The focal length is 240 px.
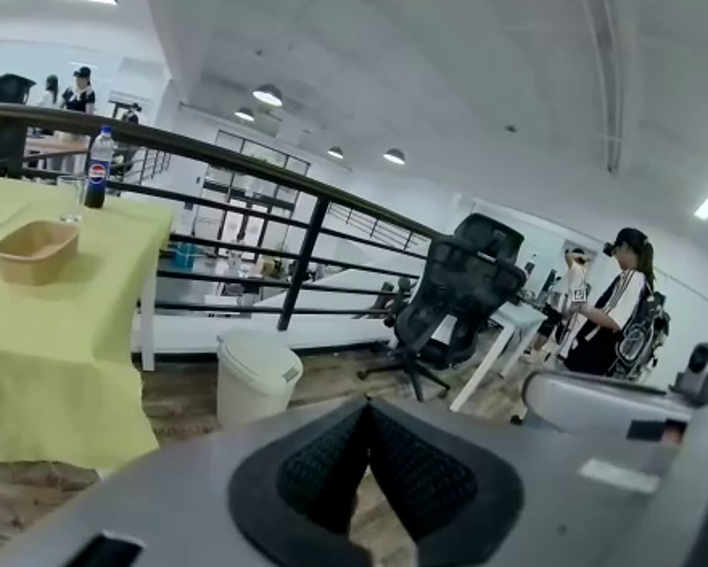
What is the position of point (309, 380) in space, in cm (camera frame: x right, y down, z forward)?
(-25.5, 56.1, 133.7)

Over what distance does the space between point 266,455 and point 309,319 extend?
1.725 m

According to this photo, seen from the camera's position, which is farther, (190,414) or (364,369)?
(364,369)

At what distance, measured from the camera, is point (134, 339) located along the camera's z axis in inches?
36.70

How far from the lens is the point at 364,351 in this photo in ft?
5.935

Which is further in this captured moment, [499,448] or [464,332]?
[464,332]

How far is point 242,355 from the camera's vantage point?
0.773m

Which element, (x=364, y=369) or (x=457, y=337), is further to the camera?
(x=364, y=369)

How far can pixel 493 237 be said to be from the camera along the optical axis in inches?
40.88

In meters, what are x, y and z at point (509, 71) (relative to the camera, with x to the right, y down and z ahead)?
(2.125, -2.904, 2.320)

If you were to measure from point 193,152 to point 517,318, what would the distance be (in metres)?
1.872

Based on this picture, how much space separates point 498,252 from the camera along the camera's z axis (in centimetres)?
104.8

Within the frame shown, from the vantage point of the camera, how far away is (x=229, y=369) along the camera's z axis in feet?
2.454

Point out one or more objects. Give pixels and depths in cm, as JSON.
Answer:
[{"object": "trash bin", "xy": [258, 376], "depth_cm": 73.5}]

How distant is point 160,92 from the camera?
3.192 meters

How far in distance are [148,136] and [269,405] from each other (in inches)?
43.68

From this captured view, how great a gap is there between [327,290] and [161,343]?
98.0cm

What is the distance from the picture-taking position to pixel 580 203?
3228mm
